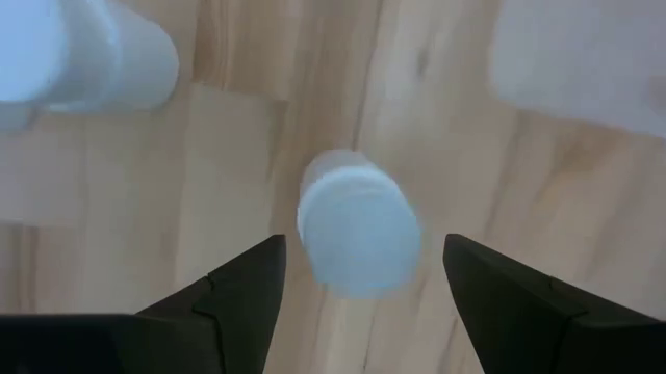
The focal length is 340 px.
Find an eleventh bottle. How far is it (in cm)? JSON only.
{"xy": [358, 220], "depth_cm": 9.7}
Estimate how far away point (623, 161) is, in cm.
17.2
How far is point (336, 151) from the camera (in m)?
0.161
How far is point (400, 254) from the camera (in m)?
0.100
